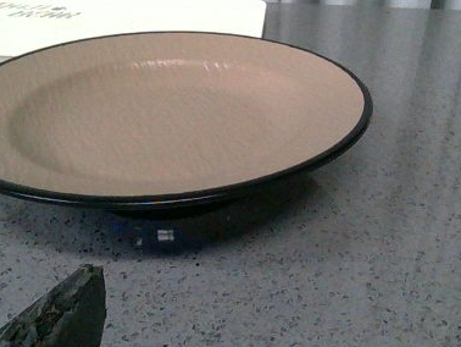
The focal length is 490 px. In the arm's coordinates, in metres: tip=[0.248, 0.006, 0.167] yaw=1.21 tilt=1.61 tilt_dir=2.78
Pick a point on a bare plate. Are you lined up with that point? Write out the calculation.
Bare plate: at (145, 121)
Where the gripper would land if it went straight down: below the picture
Gap right in the picture ≈ -0.072 m
Gap up in the picture ≈ 0.197 m
Picture right, in the arm's axes = (cos(yaw), sin(yaw)) = (cos(1.21), sin(1.21)) = (0.353, 0.936)
Picture up, in the arm's axes = (-sin(yaw), cos(yaw)) = (-0.936, 0.353)
Move = gap right * picture right + gap up * picture up = -0.072 * (0.353, 0.936) + 0.197 * (-0.936, 0.353) = (-0.210, 0.002) m
New position = tip + move = (0.248, 0.006) + (-0.210, 0.002) = (0.038, 0.008) m
Distance to move = sqrt((-0.210)^2 + 0.002^2) = 0.210 m
Lined up (within 0.02 m)? 0.210 >= 0.02, so no
